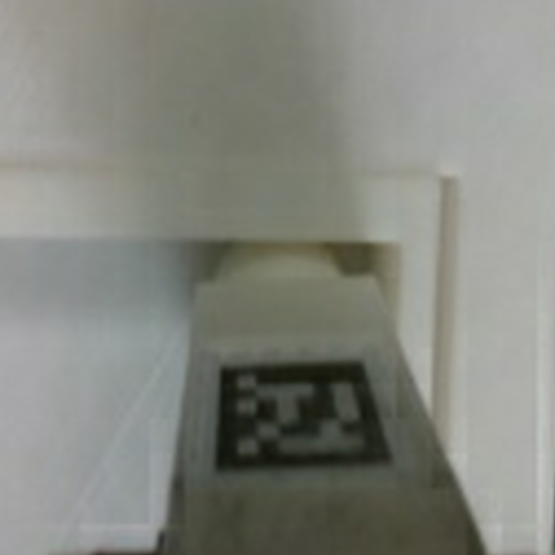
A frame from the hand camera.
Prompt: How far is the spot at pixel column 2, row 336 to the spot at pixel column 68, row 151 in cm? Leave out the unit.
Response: 4.2

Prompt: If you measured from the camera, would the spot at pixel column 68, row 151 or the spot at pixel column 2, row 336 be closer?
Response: spot at pixel column 68, row 151

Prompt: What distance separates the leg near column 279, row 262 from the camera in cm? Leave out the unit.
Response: 12.2

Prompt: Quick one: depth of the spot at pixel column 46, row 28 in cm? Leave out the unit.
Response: 11.0

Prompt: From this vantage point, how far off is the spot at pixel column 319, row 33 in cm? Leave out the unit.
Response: 11.4

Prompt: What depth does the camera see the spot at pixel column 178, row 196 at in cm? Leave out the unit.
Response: 11.6

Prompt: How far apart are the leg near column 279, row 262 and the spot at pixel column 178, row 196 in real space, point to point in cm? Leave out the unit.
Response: 1.9

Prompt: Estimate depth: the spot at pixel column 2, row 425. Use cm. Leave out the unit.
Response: 14.6

